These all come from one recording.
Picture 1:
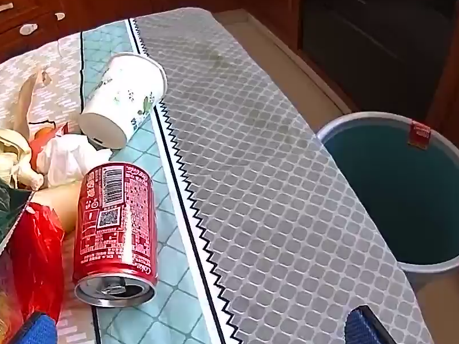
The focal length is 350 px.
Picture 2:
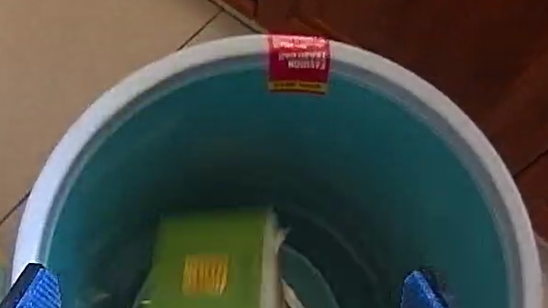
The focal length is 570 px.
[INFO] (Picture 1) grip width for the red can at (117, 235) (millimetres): 55
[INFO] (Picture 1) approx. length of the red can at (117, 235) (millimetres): 103
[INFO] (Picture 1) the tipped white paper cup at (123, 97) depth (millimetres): 305
